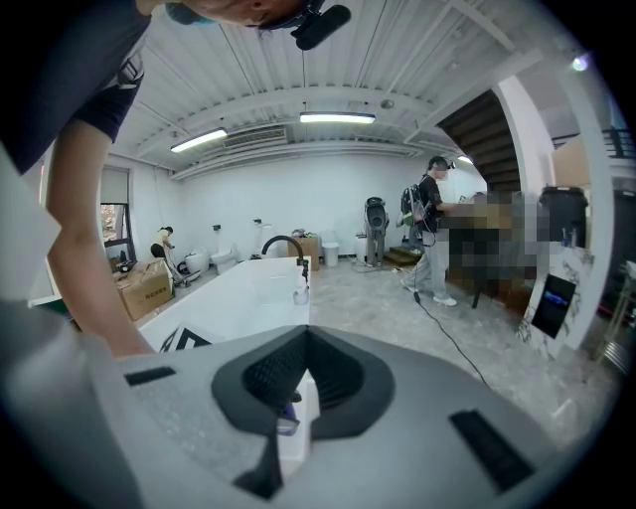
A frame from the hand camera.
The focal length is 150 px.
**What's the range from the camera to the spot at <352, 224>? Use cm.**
about 334.8 cm

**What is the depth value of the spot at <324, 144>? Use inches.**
about 101.9 in

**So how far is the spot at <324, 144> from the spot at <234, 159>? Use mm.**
about 1902 mm

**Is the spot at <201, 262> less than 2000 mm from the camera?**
no

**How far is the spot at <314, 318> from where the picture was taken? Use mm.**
about 1439 mm

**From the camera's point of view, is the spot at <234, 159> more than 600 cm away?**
no

